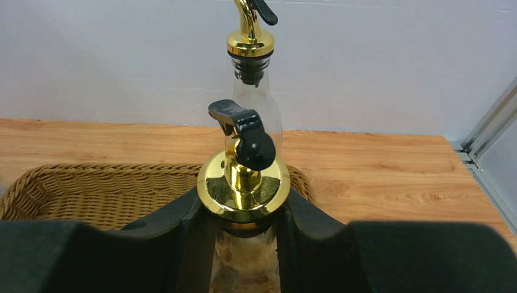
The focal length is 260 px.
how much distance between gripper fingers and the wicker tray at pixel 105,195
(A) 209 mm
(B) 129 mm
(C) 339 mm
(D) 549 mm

C

